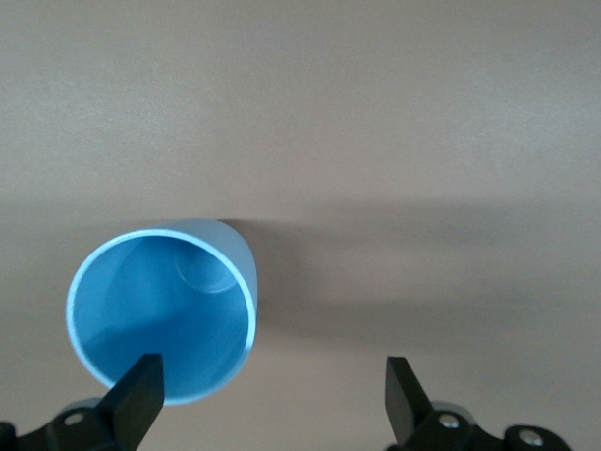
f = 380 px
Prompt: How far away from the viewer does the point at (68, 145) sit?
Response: 9.7 in

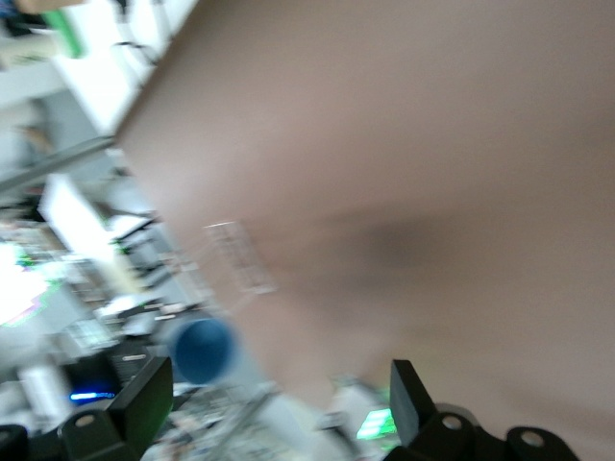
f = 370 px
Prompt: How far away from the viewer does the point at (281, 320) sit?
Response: 44.2 in

